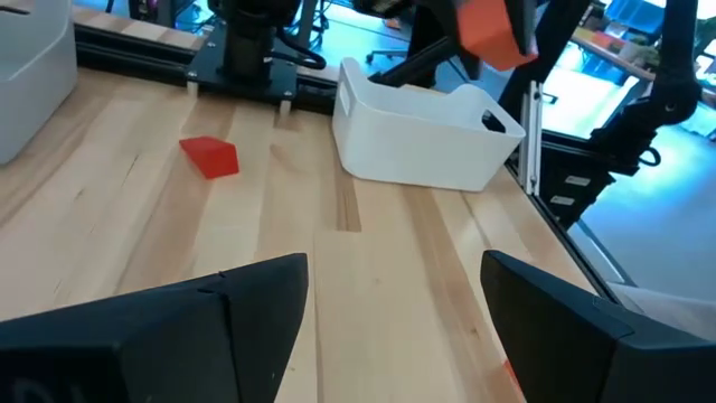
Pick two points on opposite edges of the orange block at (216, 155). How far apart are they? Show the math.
True span ~ 4.2 cm
Endpoints: (191, 159), (236, 153)
Span in the image = sqrt((236 - 191)**2 + (159 - 153)**2) = 45 px
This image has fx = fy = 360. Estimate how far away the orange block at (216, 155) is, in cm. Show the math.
Depth = focal length * true span / span in the image = 360 * 4.2 / 45 = 33.6 cm
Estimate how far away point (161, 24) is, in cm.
155.4
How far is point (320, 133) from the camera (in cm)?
44.0
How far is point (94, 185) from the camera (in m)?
0.280
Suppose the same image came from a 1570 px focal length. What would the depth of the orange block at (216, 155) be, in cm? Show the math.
Depth = focal length * true span / span in the image = 1570 * 4.2 / 45 = 146.5 cm
